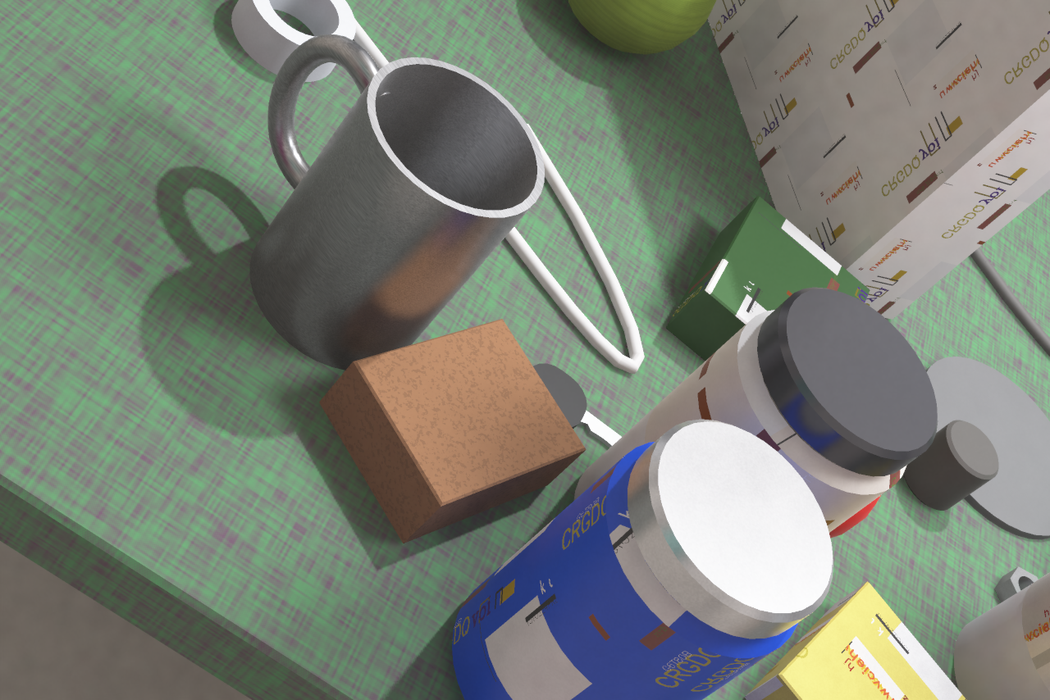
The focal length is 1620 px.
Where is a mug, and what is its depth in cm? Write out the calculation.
Location: (375, 218)
Endpoints: (258, 306), (463, 70)
Span in pixels = √((463 − 258)² + (306 − 70)²) = 313 px
Actual span ≈ 11.2 cm
Distance from the camera = focal length × actual span ÷ span in pixels = 1620 × 11.2 ÷ 313 = 58.0 cm
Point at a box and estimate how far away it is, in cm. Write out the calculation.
Location: (450, 427)
Endpoints: (405, 346), (499, 504)
Span in pixels = √((499 − 405)² + (504 − 346)²) = 184 px
Actual span ≈ 6.6 cm
Distance from the camera = focal length × actual span ÷ span in pixels = 1620 × 6.6 ÷ 184 = 58.1 cm
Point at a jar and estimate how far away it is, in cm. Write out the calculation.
Location: (653, 578)
Endpoints: (564, 510), (720, 686)
Span in pixels = √((720 − 564)² + (686 − 510)²) = 235 px
Actual span ≈ 7.1 cm
Distance from the camera = focal length × actual span ÷ span in pixels = 1620 × 7.1 ÷ 235 = 48.9 cm
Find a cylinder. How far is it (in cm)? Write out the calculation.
Location: (952, 465)
Endpoints: (913, 492), (988, 438)
Span in pixels = √((988 − 913)² + (492 − 438)²) = 92 px
Actual span ≈ 4.2 cm
Distance from the camera = focal length × actual span ÷ span in pixels = 1620 × 4.2 ÷ 92 = 74.0 cm
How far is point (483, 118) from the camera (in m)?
0.579
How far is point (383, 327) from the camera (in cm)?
57.4
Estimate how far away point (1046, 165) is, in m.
0.717
